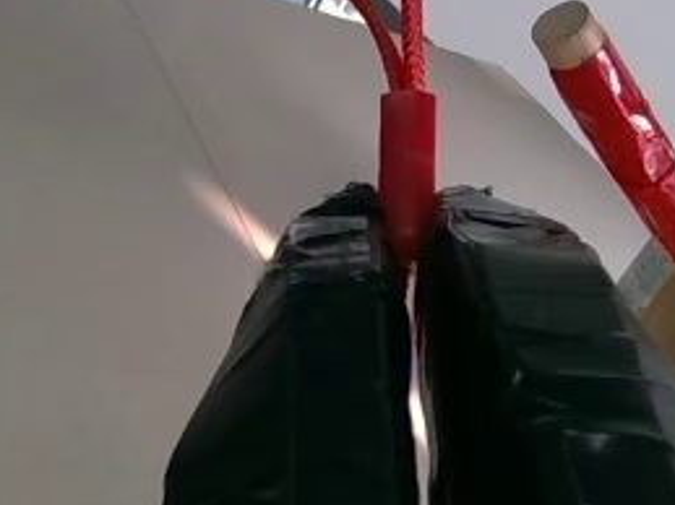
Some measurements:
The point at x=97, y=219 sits 15 inches from the camera.
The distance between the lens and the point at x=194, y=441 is 3 inches.
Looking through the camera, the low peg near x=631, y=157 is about 6 inches away.
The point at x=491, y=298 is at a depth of 3 inches.
